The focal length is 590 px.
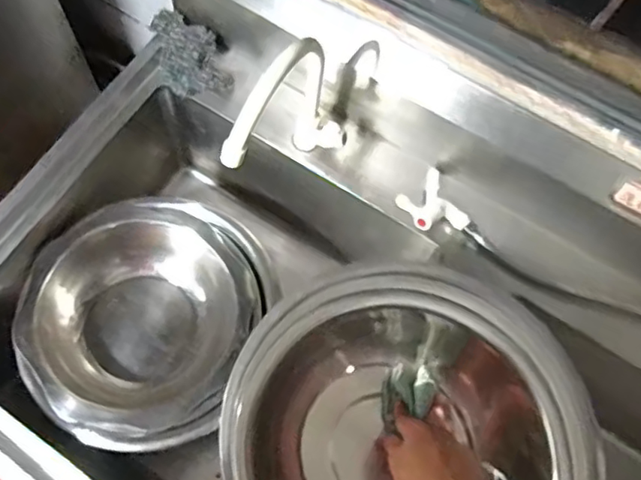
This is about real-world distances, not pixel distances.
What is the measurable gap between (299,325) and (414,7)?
440mm

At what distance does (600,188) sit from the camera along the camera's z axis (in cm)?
74.4

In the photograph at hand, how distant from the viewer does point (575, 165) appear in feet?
2.442

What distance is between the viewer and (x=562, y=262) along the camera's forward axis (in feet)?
2.978

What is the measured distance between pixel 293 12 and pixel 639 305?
623 millimetres

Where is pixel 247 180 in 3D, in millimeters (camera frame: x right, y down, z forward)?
(-143, -116, 1135)

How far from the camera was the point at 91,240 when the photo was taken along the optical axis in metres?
0.861

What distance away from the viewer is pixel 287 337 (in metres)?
0.653

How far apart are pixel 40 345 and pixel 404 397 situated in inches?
19.23

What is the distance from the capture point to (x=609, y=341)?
88.8cm

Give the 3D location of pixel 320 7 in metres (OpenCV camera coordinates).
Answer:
(-0.002, -0.313, 0.792)

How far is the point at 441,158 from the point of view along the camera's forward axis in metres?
0.882

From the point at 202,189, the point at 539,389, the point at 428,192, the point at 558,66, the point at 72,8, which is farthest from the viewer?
the point at 202,189

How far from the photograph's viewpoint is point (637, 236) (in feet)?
2.846

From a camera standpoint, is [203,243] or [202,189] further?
[202,189]

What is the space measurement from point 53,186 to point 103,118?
0.131 metres

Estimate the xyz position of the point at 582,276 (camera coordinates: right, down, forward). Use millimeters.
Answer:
(373, 51, 900)

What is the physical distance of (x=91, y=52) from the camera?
1.047m

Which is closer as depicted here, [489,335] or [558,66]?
[489,335]

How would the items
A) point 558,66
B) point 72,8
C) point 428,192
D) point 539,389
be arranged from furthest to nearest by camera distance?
1. point 72,8
2. point 428,192
3. point 558,66
4. point 539,389

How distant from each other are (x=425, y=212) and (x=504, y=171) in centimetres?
17.0

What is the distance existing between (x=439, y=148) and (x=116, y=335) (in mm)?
574

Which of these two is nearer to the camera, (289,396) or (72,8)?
(289,396)
